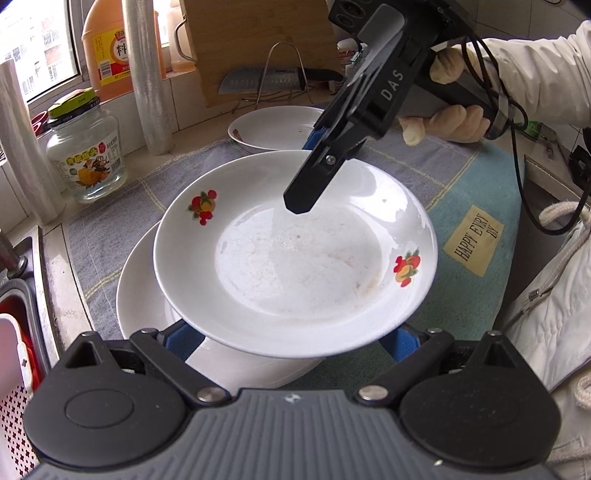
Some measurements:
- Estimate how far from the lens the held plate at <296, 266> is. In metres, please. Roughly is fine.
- roughly 0.17 metres
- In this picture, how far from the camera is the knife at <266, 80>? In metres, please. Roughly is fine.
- roughly 0.42 metres
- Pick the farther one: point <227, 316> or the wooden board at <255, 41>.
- the wooden board at <255, 41>
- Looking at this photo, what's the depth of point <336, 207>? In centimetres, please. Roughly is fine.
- roughly 20 centimetres
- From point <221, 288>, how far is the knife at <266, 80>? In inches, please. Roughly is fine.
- roughly 16 inches
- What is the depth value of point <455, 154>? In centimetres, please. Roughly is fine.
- roughly 41 centimetres
